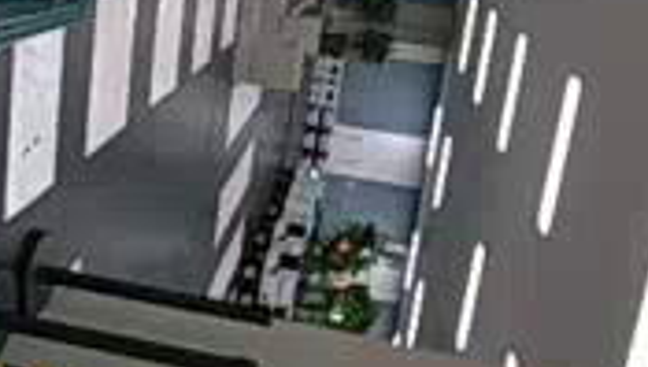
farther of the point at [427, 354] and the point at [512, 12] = The point at [512, 12].
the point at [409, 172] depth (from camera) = 1235 centimetres.
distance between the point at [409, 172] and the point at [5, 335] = 1002 centimetres.
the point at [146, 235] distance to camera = 458 centimetres.
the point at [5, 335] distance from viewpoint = 261 centimetres.
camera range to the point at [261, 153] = 980 centimetres.
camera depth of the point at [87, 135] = 320 centimetres.
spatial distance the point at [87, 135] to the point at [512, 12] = 725 centimetres.
